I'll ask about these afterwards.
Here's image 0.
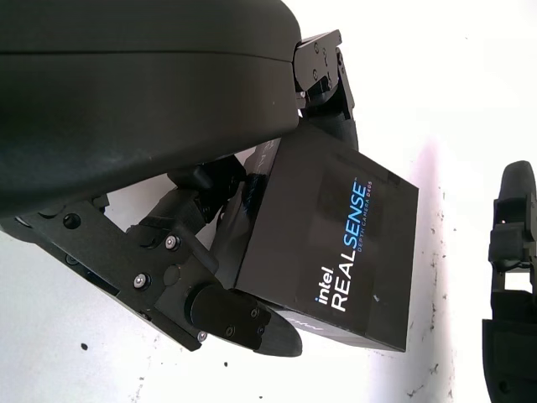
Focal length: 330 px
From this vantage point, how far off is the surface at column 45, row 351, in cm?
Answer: Depth: 14.9 cm.
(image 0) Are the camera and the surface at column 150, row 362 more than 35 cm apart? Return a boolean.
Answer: False
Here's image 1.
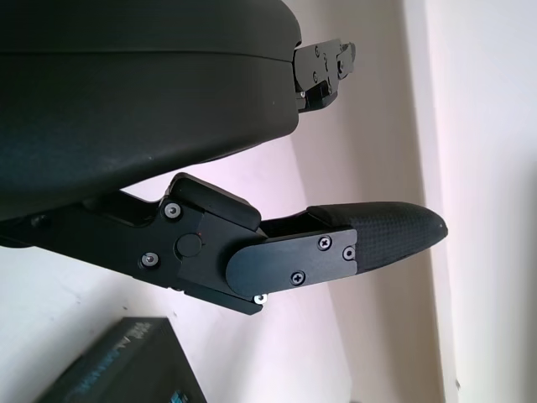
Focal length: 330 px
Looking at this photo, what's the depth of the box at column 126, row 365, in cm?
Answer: The camera is 15.4 cm from the box at column 126, row 365.
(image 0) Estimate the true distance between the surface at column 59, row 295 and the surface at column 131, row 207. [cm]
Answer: 5.3 cm or so.
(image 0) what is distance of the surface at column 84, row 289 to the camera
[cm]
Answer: Depth: 16.1 cm.
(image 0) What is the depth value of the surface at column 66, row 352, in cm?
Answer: About 15.2 cm.
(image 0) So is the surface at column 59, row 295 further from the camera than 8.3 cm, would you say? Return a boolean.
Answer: True
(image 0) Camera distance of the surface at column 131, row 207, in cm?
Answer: Roughly 17.3 cm from the viewpoint.
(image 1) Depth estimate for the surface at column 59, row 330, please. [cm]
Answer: The surface at column 59, row 330 sits about 15.8 cm away.
